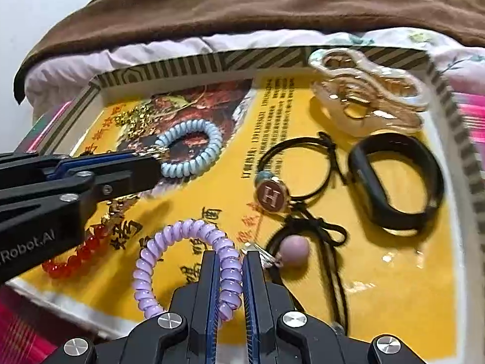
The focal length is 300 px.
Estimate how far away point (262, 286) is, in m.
0.093
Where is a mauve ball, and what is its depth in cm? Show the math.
Pixel: (294, 249)
Edges: (277, 251), (309, 251)
Size in pixels = 309 - 277 = 32 px
Real size ≈ 1.6 cm
Depth = focal length * real size / size in pixels = 300 * 1.6 / 32 = 15.0 cm
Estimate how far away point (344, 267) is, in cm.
14.1
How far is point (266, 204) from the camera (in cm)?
16.8
